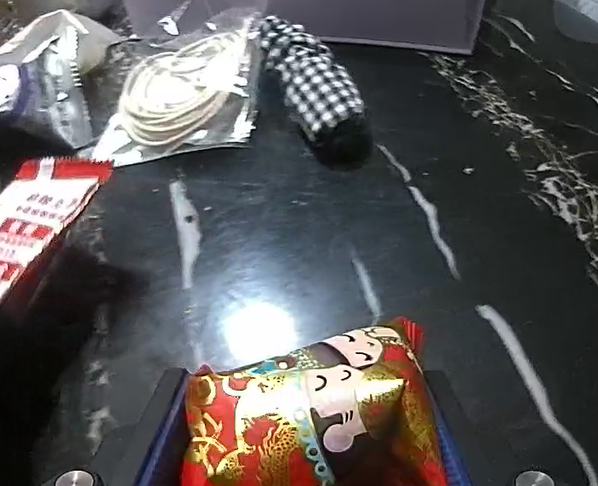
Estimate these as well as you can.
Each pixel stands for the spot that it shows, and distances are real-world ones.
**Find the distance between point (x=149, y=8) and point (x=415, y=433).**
My estimate is 30.5 cm.

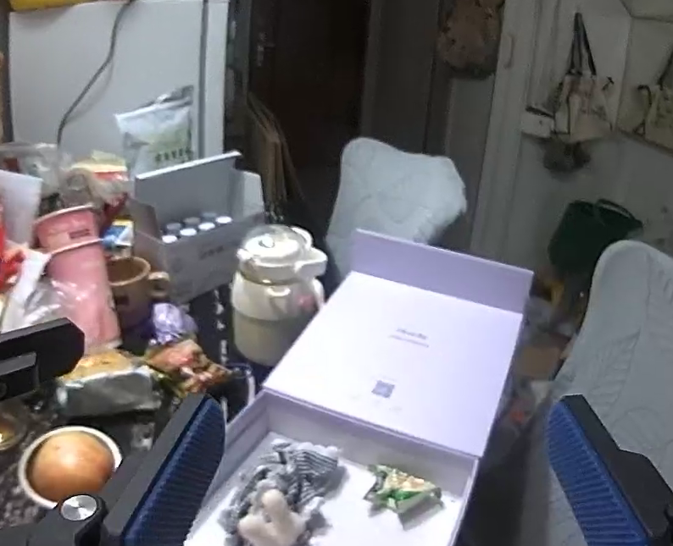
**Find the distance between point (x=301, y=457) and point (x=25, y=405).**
My estimate is 32.2 cm.

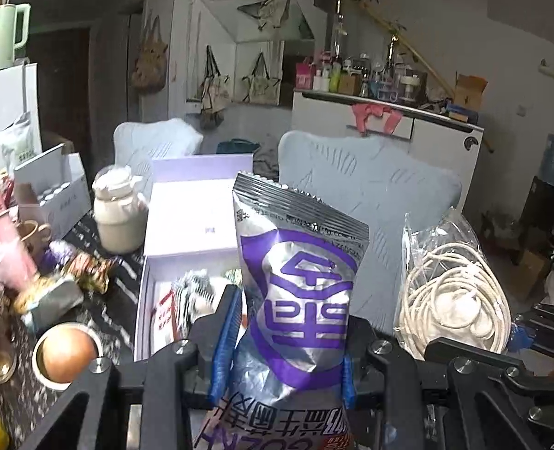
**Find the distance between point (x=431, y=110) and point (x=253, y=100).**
My estimate is 157.7 cm.

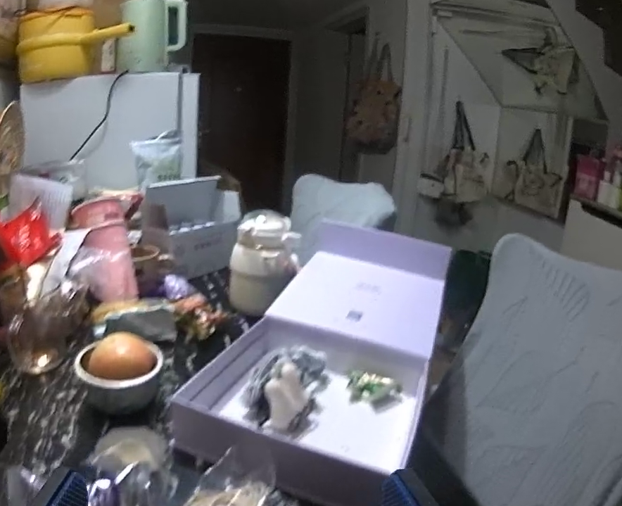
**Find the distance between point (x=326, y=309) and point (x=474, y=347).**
My estimate is 30.0 cm.

